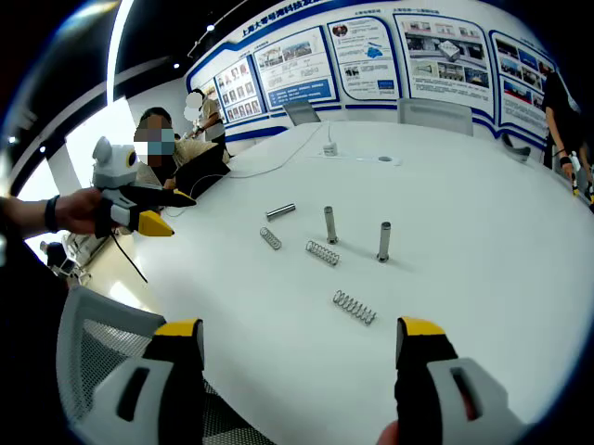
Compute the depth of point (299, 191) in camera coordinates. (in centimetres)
It's roughly 42.7 centimetres from the lens.
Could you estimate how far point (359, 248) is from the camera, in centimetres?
It's 26.3 centimetres away.
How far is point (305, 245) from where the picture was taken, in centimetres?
Close to 29.2 centimetres.
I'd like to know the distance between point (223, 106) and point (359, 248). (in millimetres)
About 3946 millimetres apart.
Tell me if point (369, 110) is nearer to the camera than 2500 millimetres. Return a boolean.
true
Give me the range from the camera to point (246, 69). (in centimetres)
Maybe 219.4 centimetres.
